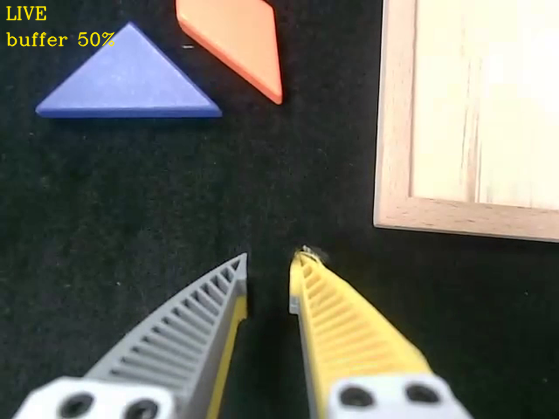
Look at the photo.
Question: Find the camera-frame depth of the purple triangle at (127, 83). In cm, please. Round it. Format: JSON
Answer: {"value_cm": 14}

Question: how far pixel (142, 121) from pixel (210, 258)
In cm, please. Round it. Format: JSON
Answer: {"value_cm": 6}

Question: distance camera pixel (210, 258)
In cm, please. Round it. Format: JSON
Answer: {"value_cm": 14}

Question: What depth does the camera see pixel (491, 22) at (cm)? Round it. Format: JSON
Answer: {"value_cm": 14}

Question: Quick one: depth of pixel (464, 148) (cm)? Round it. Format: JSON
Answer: {"value_cm": 14}

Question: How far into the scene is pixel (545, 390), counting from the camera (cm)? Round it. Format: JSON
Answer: {"value_cm": 13}

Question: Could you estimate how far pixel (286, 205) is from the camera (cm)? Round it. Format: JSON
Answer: {"value_cm": 14}

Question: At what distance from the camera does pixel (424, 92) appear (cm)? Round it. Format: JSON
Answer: {"value_cm": 14}

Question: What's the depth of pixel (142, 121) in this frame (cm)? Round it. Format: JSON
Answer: {"value_cm": 15}

